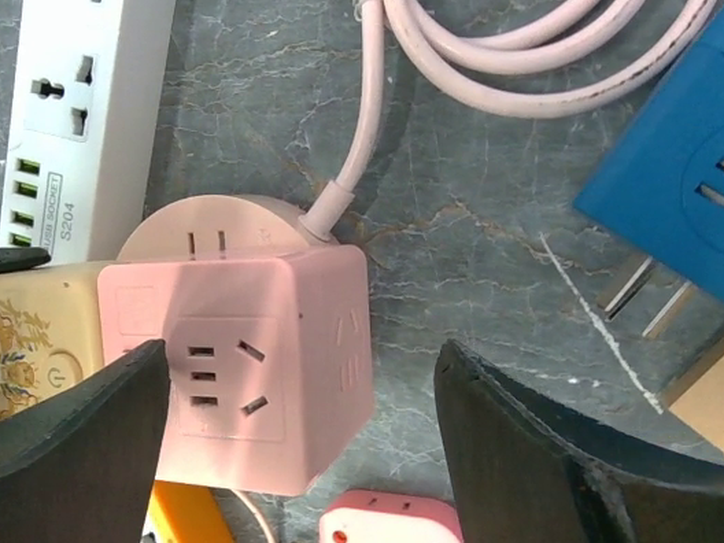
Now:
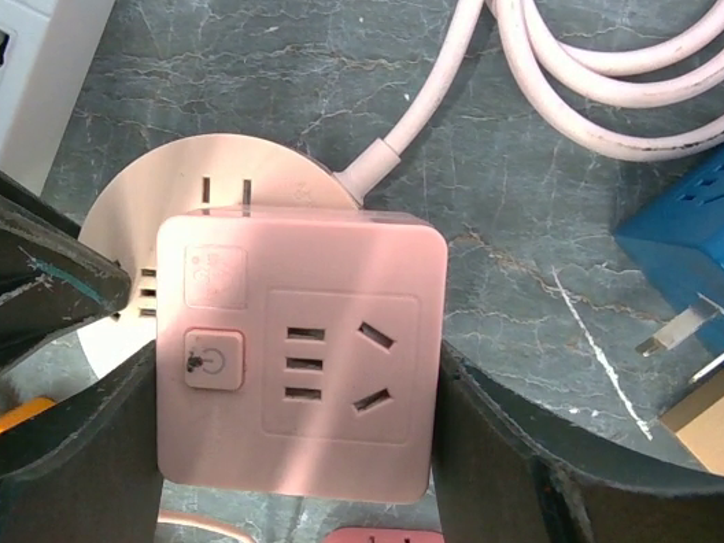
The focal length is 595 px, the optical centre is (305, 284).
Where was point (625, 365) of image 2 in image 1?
[627, 333]
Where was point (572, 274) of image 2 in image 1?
[561, 239]
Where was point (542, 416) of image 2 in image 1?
on the gripper
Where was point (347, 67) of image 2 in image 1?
[336, 59]
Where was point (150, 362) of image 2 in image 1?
moved
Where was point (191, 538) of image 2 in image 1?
[223, 491]
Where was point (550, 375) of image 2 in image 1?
[545, 343]
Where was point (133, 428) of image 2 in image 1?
on the gripper
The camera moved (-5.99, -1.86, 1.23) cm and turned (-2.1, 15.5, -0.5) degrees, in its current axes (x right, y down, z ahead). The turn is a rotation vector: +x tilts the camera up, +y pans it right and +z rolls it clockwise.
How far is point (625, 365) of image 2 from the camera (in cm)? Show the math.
In image 1: (627, 333)
Lens distortion: small
With the camera's turn undone = (627, 333) rotated by (2.1, -15.5, 0.5) degrees = (441, 309)
Disparity in x = 441 - 625 = -184 px
Pixels from centre = 441 - 305 = 136 px
Depth = (focal length · move right - pixels from centre · move ahead) / disparity = (595 · (-5.99) - 136 · 1.23) / (-184) = (-3564.05 - 167.28) / (-184) = -3731.33 / (-184) = 20.3 cm
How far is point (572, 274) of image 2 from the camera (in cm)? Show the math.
In image 1: (561, 239)
Lens distortion: small
With the camera's turn undone = (561, 239) rotated by (2.1, -15.5, 0.5) degrees = (387, 222)
Disparity in x = 387 - 572 = -185 px
Pixels from centre = 387 - 305 = 82 px
Depth = (focal length · move right - pixels from centre · move ahead) / disparity = (595 · (-5.99) - 82 · 1.23) / (-185) = (-3564.05 - 100.86) / (-185) = -3664.91 / (-185) = 19.8 cm
